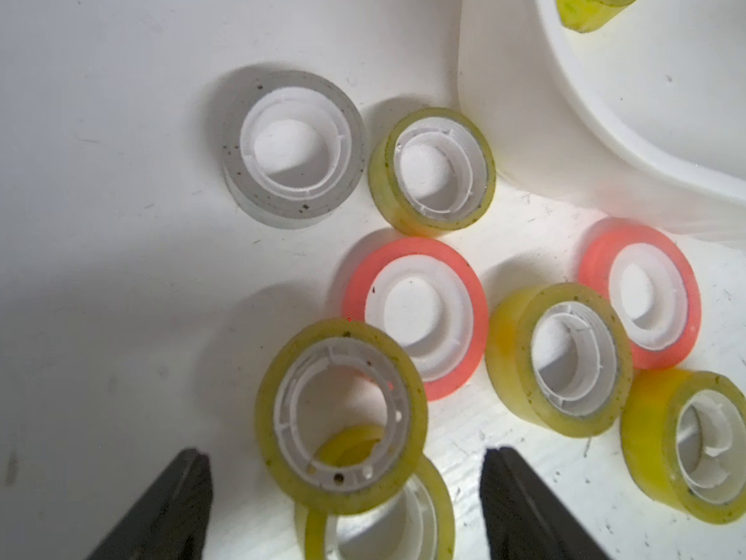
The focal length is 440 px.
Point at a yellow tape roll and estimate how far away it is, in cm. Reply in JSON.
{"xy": [690, 438], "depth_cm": 17.8}
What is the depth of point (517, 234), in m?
0.175
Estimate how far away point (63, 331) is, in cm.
12.8
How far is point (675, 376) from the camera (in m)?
0.166
